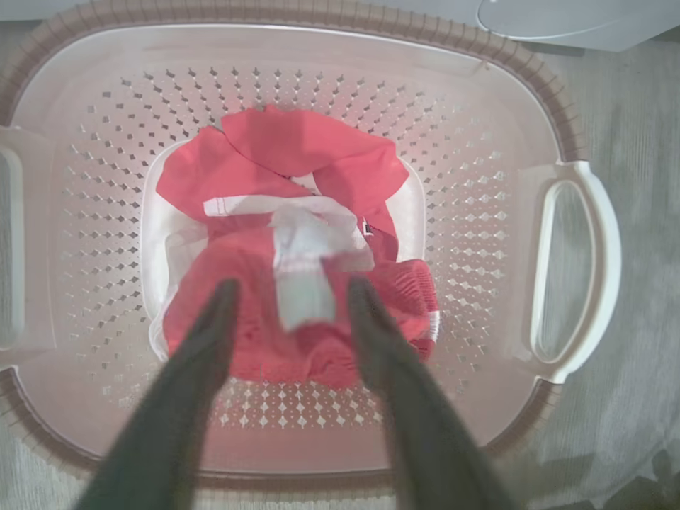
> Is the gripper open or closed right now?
It is open.
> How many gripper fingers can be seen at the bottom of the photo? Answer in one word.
Two
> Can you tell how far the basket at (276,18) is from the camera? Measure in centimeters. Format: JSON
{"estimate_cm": 17.4}
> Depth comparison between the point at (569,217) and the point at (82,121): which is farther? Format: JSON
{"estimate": "point at (569,217)"}
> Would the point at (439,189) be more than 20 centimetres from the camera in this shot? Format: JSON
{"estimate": true}
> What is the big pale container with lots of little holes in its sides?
It is a plastic laundry basket.
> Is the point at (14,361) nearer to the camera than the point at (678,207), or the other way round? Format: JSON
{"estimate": "point at (14,361)"}
